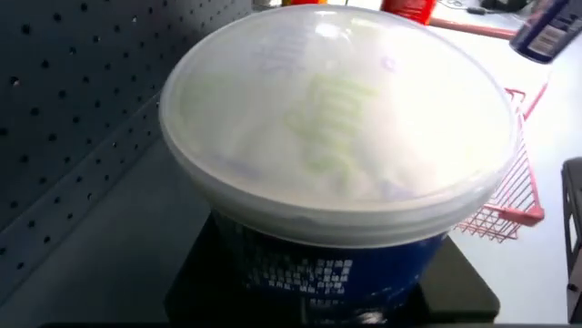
[request] camera to the surface at 80,34 distance pls
Use m. Reply in plain English.
[reply] 0.245 m or so.
[request] camera to the surface at 128,184 distance pls
Use m. Reply in plain English.
[reply] 0.314 m or so.
[request] camera to the surface at 103,167 distance pls
Use m. Reply in plain English.
[reply] 0.293 m or so.
